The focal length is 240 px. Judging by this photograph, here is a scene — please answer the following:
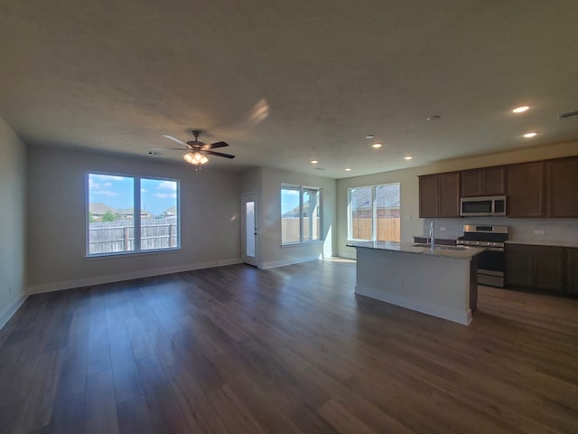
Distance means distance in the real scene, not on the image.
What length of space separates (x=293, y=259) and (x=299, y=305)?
130 inches

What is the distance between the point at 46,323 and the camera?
3242 mm

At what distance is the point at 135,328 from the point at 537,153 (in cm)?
742

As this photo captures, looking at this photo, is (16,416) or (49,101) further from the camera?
(49,101)

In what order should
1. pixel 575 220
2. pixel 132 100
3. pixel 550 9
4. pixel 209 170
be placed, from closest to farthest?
pixel 550 9, pixel 132 100, pixel 575 220, pixel 209 170

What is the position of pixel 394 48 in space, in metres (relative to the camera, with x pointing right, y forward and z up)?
(0.83, 1.91, 1.34)

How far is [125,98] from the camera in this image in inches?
105

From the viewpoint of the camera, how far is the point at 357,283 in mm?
4336

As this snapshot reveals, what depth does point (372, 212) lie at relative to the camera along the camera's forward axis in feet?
24.5

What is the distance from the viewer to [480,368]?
2.22 metres

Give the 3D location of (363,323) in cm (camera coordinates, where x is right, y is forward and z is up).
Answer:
(98, 317, -140)

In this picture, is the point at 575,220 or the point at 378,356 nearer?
the point at 378,356

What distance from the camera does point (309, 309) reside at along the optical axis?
11.9ft

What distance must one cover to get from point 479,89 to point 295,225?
17.9 feet

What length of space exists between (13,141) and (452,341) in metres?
6.68

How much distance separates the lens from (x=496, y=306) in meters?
3.69

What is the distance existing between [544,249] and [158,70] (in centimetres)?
630

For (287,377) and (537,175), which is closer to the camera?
(287,377)

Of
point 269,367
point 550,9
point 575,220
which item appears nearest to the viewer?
point 550,9

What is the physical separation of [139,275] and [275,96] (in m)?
5.18

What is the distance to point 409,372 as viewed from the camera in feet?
7.17

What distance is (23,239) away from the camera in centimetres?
420

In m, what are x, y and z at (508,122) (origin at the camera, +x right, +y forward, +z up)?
(3.08, 3.39, 1.33)
